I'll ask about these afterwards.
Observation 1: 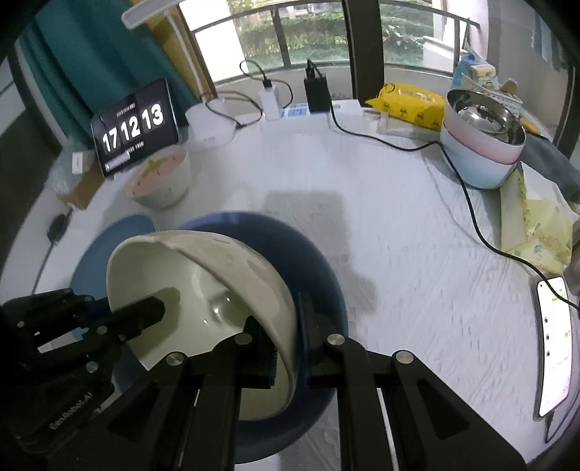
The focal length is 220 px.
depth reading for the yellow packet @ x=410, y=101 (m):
0.27
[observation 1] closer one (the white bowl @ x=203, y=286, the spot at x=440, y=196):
white bowl @ x=203, y=286
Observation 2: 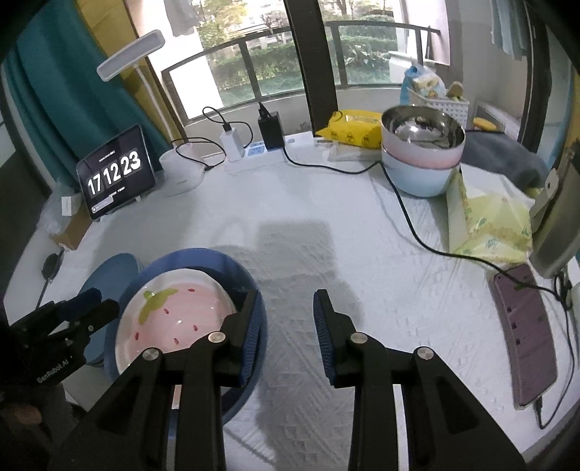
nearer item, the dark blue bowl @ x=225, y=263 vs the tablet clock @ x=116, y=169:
dark blue bowl
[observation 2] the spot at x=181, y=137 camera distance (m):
0.48
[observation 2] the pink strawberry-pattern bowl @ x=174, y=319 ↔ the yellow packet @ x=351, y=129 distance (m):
0.38
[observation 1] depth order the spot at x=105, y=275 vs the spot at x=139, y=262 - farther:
spot at x=105, y=275
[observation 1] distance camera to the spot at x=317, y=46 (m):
1.32
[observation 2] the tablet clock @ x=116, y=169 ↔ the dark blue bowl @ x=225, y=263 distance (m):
0.50
